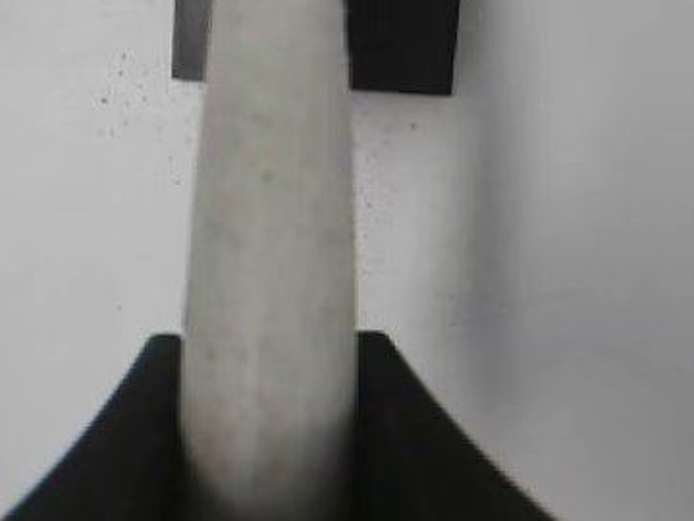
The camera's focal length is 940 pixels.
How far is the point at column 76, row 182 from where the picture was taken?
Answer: 26.7 cm
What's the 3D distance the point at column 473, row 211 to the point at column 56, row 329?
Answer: 12.7 cm
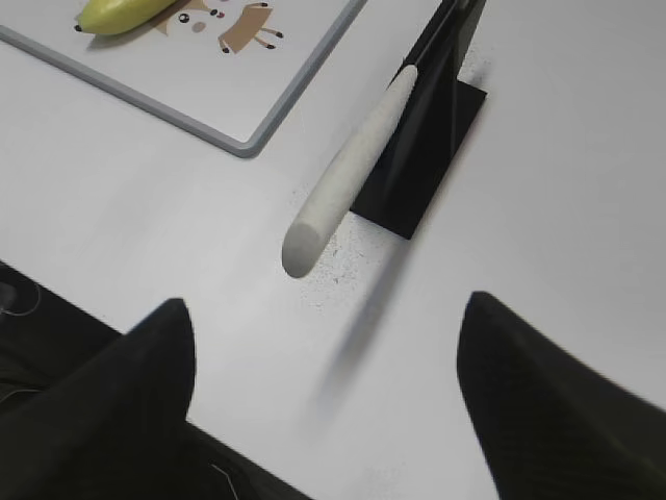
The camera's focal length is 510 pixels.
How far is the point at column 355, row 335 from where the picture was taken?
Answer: 35.5 cm
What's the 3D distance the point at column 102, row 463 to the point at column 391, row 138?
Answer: 23.9 cm
